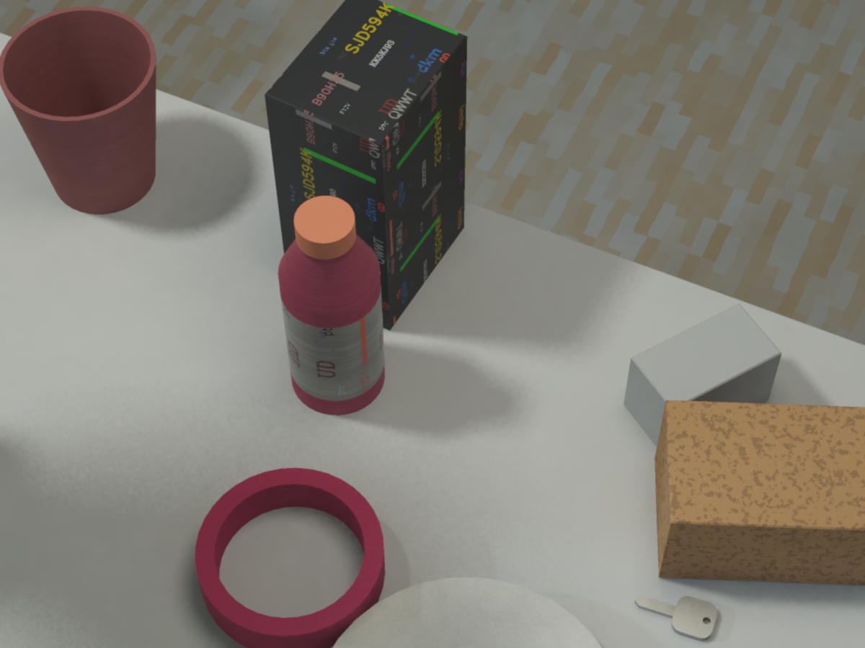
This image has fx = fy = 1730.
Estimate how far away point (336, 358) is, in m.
0.902
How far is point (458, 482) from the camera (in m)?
0.922
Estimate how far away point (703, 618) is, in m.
0.872
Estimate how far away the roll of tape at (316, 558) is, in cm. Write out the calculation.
Actual size ≈ 9.5 cm
Endpoints: (195, 558), (383, 558)
Size in the image = 383 - 195 = 188 px
Depth = focal length * actual size / size in the image = 1730 * 9.5 / 188 = 87.4 cm
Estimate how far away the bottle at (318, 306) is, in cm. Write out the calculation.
Actual size ≈ 5.1 cm
Endpoints: (283, 311), (381, 299)
Size in the image = sqrt((381 - 283)^2 + (311 - 299)^2) = 99 px
Depth = focal length * actual size / size in the image = 1730 * 5.1 / 99 = 89.1 cm
